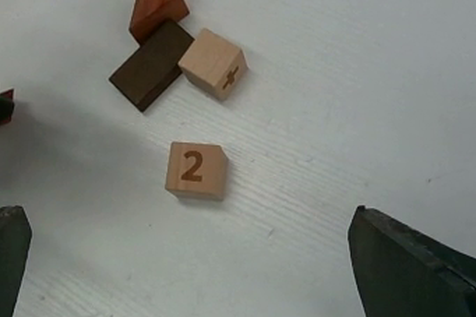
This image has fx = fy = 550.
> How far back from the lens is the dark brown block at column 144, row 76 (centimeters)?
36.2 cm
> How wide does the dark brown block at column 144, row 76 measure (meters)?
0.031 m
